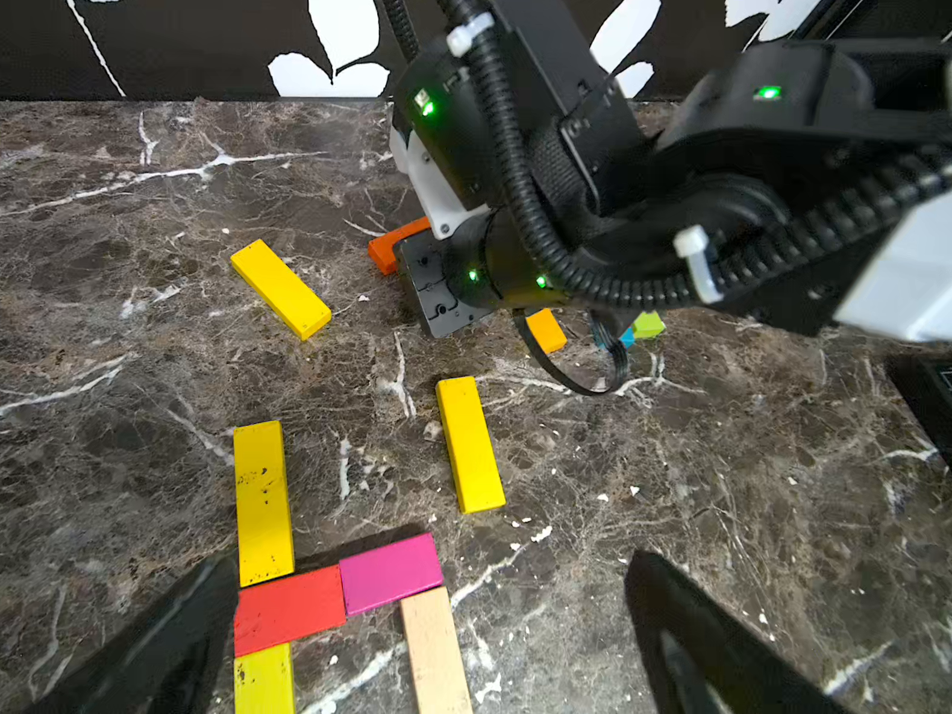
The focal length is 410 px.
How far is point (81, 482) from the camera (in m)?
0.255
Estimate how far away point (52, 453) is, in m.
0.259
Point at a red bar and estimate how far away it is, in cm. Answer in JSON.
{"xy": [292, 607], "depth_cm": 23.1}
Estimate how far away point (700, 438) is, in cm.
34.6
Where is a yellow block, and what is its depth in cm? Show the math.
Location: (264, 270)
Endpoints: (242, 250), (320, 328)
Span in pixels = sqrt((320 - 242)**2 + (328 - 250)**2) = 110 px
True span ~ 9.3 cm
Depth = focal length * true span / span in pixels = 410 * 9.3 / 110 = 34.7 cm
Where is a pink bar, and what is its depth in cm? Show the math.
Location: (393, 572)
Endpoints: (343, 589), (437, 558)
Span in pixels = sqrt((437 - 343)**2 + (589 - 558)**2) = 99 px
True span ~ 5.9 cm
Depth = focal length * true span / span in pixels = 410 * 5.9 / 99 = 24.4 cm
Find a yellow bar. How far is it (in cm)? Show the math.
Location: (260, 466)
Endpoints: (236, 505), (288, 502)
Span in pixels = sqrt((288 - 236)**2 + (505 - 502)**2) = 52 px
True span ~ 3.1 cm
Depth = focal length * true span / span in pixels = 410 * 3.1 / 52 = 24.4 cm
